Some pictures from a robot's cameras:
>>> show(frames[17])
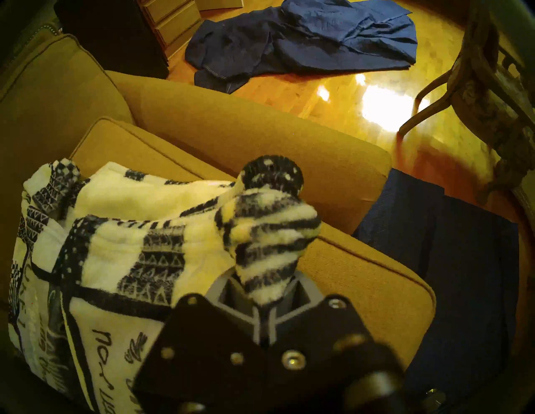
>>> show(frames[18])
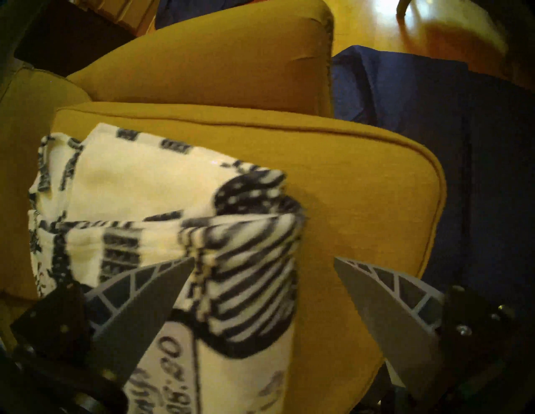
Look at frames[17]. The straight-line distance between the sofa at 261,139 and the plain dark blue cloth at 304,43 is 143.0 centimetres.
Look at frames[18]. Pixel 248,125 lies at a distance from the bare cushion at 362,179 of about 11.9 centimetres.
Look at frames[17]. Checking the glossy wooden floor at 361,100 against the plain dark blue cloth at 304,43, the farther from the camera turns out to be the plain dark blue cloth.
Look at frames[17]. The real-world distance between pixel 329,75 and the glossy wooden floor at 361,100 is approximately 28.4 centimetres.
